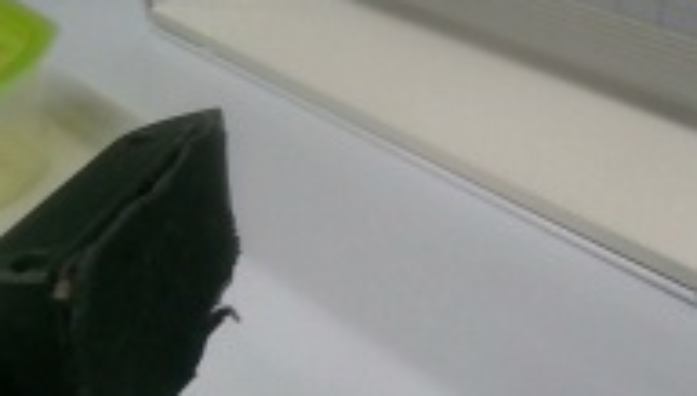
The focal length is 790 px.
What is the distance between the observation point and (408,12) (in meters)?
0.428

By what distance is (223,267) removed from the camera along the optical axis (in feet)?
0.327

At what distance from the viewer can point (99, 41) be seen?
45.6 centimetres

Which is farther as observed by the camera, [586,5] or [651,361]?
[586,5]

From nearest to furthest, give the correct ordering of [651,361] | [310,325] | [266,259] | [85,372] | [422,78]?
[85,372] → [651,361] → [310,325] → [266,259] → [422,78]

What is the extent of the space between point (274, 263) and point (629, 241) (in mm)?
133

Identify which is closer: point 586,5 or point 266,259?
point 266,259

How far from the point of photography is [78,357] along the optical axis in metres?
0.071

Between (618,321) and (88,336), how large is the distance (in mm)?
232

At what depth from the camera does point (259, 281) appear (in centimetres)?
30.4

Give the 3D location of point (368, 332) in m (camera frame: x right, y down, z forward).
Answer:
(0.008, 0.046, 0.280)

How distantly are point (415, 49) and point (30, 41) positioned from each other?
6.84 inches

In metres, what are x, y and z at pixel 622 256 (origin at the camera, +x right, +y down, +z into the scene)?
(0.103, 0.022, 0.287)

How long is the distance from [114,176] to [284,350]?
0.201m

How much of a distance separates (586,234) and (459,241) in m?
0.049

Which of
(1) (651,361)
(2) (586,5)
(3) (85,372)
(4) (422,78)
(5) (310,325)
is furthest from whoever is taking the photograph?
(2) (586,5)

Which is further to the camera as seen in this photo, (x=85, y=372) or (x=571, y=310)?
(x=571, y=310)

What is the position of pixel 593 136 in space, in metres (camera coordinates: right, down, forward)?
(0.106, -0.026, 0.329)

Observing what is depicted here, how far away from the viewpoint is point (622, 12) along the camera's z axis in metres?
0.426

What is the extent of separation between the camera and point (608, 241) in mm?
288

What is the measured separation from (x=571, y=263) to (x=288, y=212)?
0.116 metres

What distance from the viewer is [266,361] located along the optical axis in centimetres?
27.6

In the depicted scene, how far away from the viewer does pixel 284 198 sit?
33.9 centimetres
